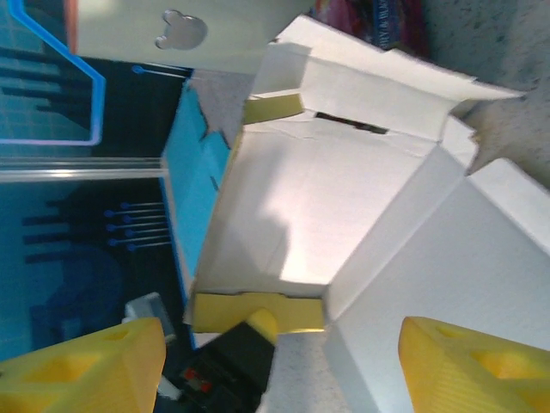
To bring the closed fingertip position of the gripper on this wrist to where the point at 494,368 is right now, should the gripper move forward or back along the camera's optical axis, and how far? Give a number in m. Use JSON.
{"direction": "back", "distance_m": 0.021}

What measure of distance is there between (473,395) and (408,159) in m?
0.195

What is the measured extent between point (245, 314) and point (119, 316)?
564 mm

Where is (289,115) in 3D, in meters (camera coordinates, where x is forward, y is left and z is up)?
(0.182, -0.007, 0.051)

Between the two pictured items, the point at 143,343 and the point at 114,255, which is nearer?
the point at 143,343

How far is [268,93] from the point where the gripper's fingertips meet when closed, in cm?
12.3

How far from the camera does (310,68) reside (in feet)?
0.550

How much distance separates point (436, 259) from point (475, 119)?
0.308ft

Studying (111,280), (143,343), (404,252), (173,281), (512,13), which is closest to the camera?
(143,343)

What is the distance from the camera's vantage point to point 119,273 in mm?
769

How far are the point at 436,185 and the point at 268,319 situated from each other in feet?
0.572

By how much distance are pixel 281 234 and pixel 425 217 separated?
4.09 inches

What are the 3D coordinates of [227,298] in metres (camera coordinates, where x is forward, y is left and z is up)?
(0.281, 0.041, -0.074)

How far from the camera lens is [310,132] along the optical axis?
19.6 centimetres

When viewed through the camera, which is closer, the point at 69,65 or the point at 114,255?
the point at 69,65

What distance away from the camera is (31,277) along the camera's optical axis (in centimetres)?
68.7

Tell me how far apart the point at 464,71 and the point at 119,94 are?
634 mm

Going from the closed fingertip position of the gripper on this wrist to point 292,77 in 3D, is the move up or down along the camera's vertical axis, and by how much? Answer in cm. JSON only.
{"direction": "up", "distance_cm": 10.1}

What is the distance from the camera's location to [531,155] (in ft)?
0.587

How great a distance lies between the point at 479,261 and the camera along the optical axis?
206mm

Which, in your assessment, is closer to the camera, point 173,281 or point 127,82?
point 127,82

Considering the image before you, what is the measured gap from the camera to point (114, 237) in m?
0.796

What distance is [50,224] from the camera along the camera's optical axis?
0.743 meters

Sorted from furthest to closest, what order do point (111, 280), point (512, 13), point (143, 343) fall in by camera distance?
point (111, 280) → point (512, 13) → point (143, 343)

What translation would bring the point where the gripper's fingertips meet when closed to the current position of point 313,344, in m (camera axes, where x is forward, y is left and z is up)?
(0.266, -0.038, -0.109)

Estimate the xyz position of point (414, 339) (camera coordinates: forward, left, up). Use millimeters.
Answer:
(85, -35, -33)

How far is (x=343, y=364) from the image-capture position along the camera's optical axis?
1.053 feet
